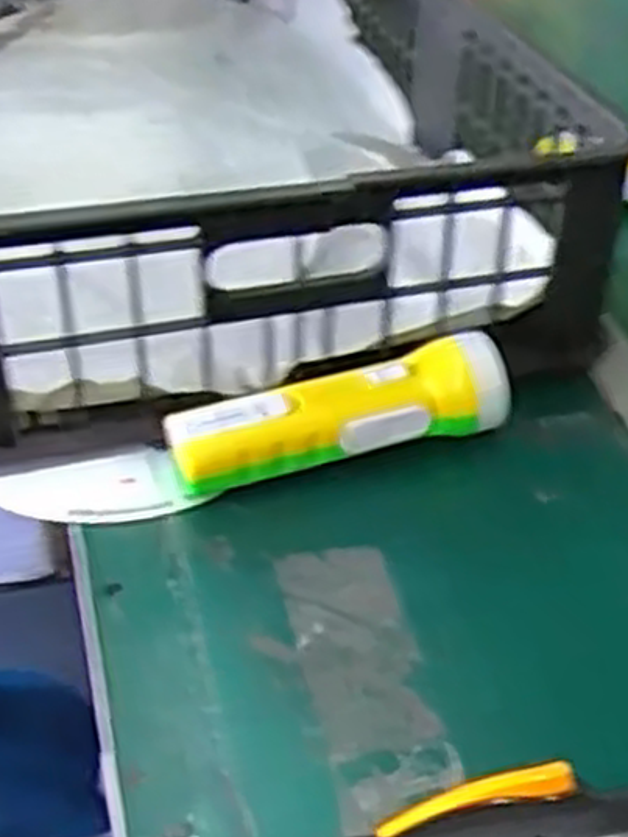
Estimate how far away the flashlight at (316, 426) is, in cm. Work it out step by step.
Edges: (168, 452), (508, 375)
True span: about 17.9 cm
Span in pixels = sqrt((508 - 168)^2 + (452 - 375)^2) = 349 px
Focal length: about 1170 px
Distance = focal length * true span / span in pixels = 1170 * 17.9 / 349 = 60.0 cm
